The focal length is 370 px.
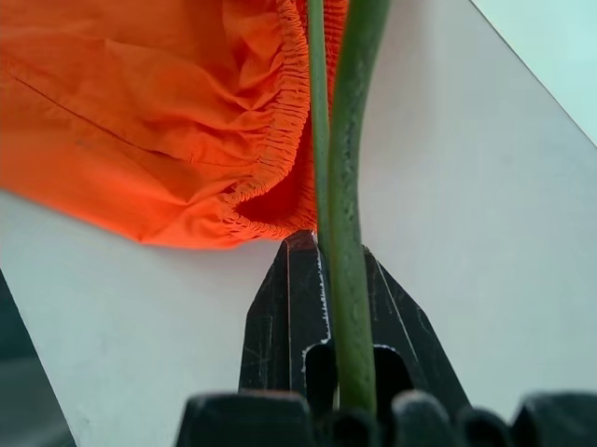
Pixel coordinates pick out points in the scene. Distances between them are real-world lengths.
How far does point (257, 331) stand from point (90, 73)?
19.1 cm

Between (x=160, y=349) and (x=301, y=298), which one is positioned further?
(x=160, y=349)

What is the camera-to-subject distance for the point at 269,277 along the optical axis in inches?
2.79

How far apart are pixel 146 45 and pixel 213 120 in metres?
0.059

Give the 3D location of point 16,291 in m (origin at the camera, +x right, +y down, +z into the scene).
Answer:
(-0.148, 0.037, 0.194)

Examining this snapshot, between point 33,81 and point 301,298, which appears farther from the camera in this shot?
point 33,81

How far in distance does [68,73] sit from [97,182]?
5.9cm

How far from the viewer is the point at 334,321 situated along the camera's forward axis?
61 mm

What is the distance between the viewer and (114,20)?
195 millimetres

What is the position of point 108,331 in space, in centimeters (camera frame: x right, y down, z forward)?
(-9.9, 5.8, 19.6)

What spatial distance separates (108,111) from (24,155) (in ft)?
0.180

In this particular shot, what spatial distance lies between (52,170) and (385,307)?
0.202 meters

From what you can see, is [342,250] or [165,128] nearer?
[342,250]

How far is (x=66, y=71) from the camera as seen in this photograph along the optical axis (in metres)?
0.192

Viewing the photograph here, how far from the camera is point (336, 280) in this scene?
0.210 ft

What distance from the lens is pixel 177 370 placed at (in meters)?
0.197

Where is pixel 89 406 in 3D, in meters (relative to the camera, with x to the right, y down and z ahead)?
(-0.103, 0.093, 0.182)

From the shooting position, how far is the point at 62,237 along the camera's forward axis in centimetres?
20.4

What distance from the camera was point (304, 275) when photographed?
67 mm

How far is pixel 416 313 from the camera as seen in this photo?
6.4 centimetres

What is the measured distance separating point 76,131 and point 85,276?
0.256 feet
